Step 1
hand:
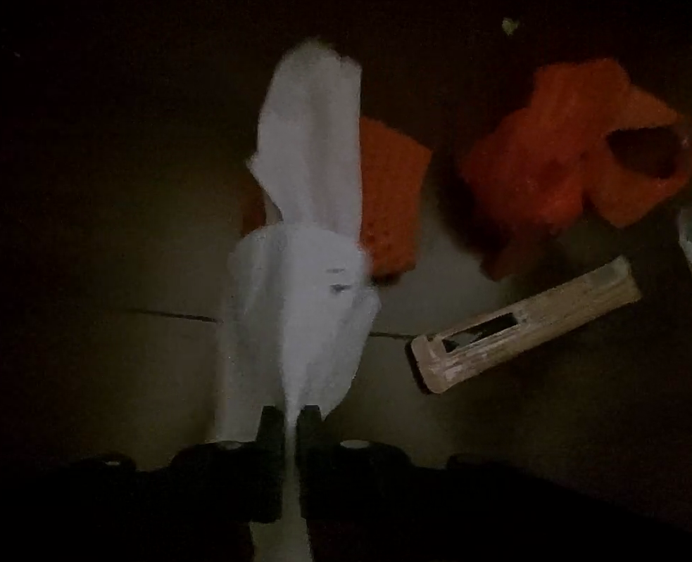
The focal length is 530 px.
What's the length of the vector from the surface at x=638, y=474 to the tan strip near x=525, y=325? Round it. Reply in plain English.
Approximately 6 inches.
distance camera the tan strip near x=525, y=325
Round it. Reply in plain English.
I'd estimate 11 inches.
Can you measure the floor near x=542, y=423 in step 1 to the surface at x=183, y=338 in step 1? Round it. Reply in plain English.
They're about 8 inches apart.
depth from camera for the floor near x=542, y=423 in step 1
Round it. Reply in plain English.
Approximately 11 inches.
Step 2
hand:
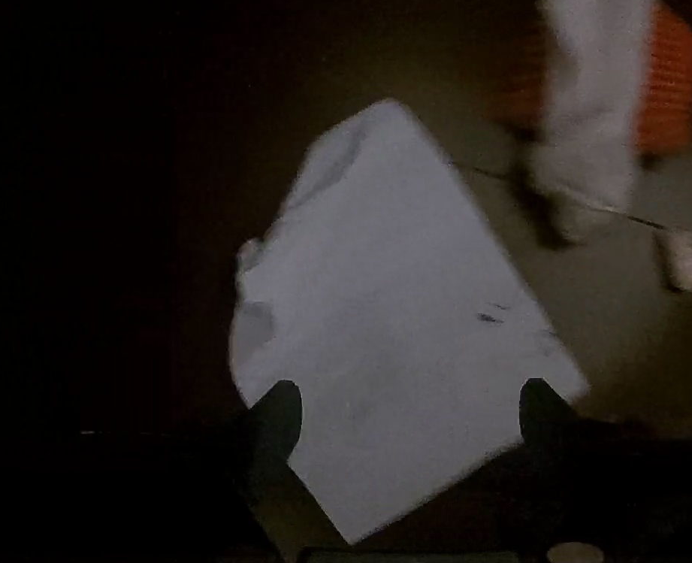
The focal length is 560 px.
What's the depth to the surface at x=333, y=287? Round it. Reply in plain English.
Roughly 9 inches from the viewpoint.
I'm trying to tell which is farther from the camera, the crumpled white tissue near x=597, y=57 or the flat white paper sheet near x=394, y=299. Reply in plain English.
The flat white paper sheet is more distant.
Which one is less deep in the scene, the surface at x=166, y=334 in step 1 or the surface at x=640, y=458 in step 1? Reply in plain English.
Closer: the surface at x=166, y=334 in step 1
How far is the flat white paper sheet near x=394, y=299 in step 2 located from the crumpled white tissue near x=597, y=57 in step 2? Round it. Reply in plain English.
I get 5 inches.
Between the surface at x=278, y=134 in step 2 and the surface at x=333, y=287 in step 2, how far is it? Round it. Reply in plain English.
roughly 3 inches
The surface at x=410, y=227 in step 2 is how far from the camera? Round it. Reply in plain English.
9 inches or so.
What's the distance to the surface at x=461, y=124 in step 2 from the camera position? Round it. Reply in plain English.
Roughly 9 inches from the viewpoint.
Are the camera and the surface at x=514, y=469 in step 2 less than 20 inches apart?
yep
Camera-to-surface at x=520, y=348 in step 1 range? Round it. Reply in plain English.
Approximately 11 inches.
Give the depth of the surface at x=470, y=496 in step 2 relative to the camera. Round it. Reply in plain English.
The camera is 9 inches from the surface at x=470, y=496 in step 2.
